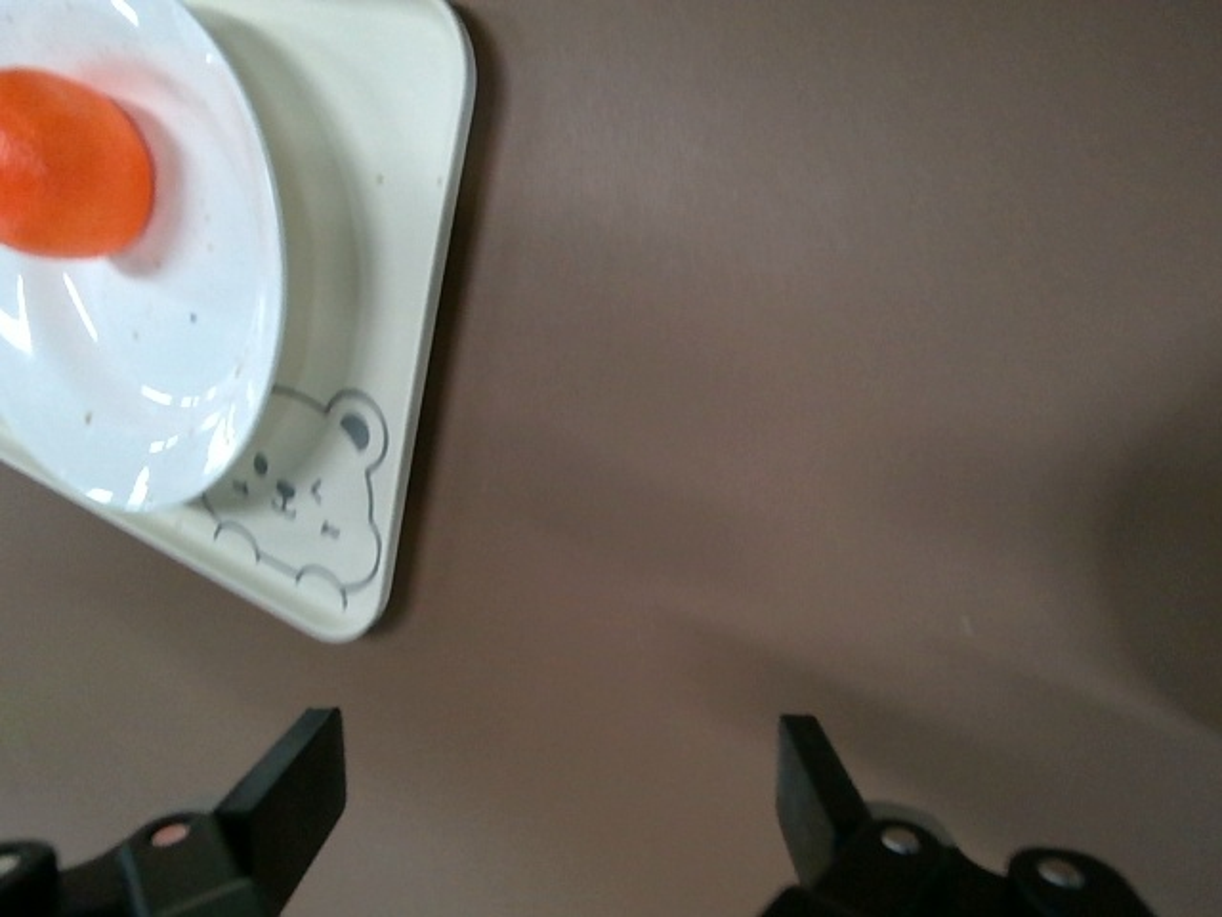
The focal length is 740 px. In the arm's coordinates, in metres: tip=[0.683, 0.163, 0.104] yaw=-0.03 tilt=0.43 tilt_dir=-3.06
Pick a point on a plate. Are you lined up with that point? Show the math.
Plate: pixel (174, 344)
Going straight down, the gripper lands at: (712, 580)
Offset right in the picture ≈ -0.266 m
Offset up in the picture ≈ 0.086 m
Picture right, in the arm's axes = (cos(yaw), sin(yaw)) = (cos(-0.03), sin(-0.03)) = (1.000, -0.030)
Picture up, in the arm's axes = (-sin(yaw), cos(yaw)) = (0.030, 1.000)
Move = offset right × picture right + offset up × picture up = -0.266 × (1.000, -0.030) + 0.086 × (0.030, 1.000) = (-0.263, 0.094) m
Goal = tip + move = (0.683, 0.163) + (-0.263, 0.094) = (0.420, 0.257) m
Distance to move = √((-0.263)² + 0.094²) = 0.279 m
Lined up (within 0.02 m)? 0.279 ≥ 0.02, so no
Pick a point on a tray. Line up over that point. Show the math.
Tray: pixel (384, 287)
Going straight down, the gripper lands at: (712, 580)
Offset right in the picture ≈ -0.135 m
Offset up in the picture ≈ 0.107 m
Picture right, in the arm's axes = (cos(yaw), sin(yaw)) = (cos(-0.03), sin(-0.03)) = (1.000, -0.030)
Picture up, in the arm's axes = (-sin(yaw), cos(yaw)) = (0.030, 1.000)
Move = offset right × picture right + offset up × picture up = -0.135 × (1.000, -0.030) + 0.107 × (0.030, 1.000) = (-0.132, 0.111) m
Goal = tip + move = (0.683, 0.163) + (-0.132, 0.111) = (0.551, 0.274) m
Distance to move = √((-0.132)² + 0.111²) = 0.172 m
Already lined up (within 0.02 m)? 0.172 ≥ 0.02, so no
